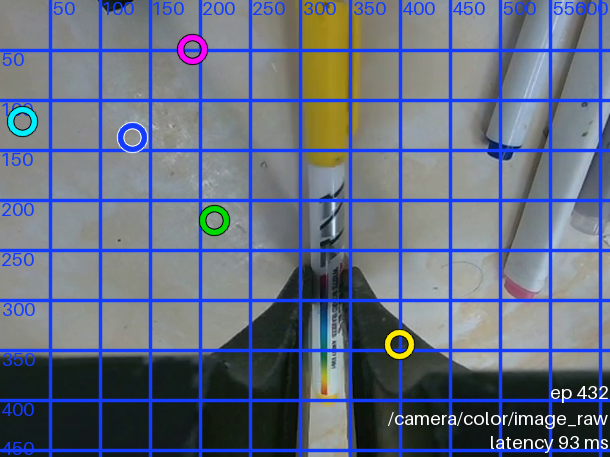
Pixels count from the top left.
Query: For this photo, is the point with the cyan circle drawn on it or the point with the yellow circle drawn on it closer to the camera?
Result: the point with the yellow circle drawn on it
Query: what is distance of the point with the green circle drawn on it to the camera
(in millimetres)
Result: 141 mm
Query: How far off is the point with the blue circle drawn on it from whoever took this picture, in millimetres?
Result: 127 mm
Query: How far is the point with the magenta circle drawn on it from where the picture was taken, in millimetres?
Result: 114 mm
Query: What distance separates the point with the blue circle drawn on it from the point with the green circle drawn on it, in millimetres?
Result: 33 mm
